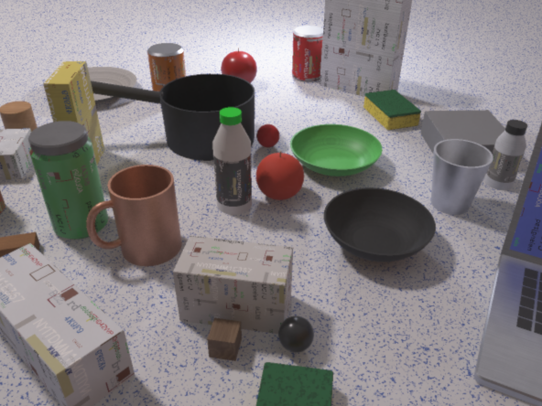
Query: Which is closer to where the photo was taken from, the jar located at 67,176 or the bottle located at 507,156?
Result: The jar, I think.
Query: camera to the ball located at 296,334 distance pls
Result: Maybe 55.5 cm.
Query: Find the distance between the bowl located at 335,149 and the camera.
Result: Estimated at 94.1 cm.
